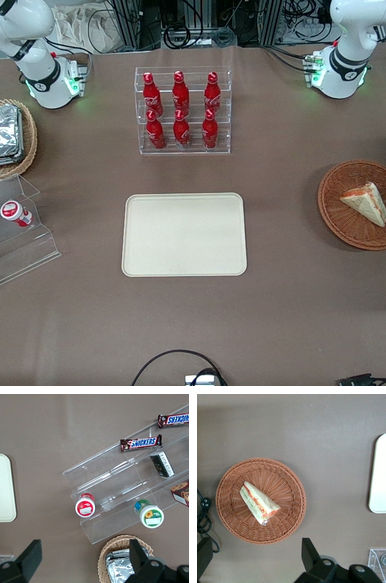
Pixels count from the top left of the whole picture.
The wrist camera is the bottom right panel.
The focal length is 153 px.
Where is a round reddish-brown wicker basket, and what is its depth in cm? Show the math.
Pixel: (229, 512)
Edges: (215, 501), (306, 501)
Size in pixels = 306 − 215 = 91 px
Physical size ≈ 29.3 cm
Depth = focal length × physical size / size in pixels = 153 × 29.3 / 91 = 49.3 cm
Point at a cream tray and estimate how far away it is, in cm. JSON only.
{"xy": [383, 472], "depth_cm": 50.3}
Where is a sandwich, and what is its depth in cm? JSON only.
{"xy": [259, 504], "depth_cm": 44.1}
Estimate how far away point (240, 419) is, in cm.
49.0
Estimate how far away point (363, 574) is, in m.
0.091
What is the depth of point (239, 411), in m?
0.485
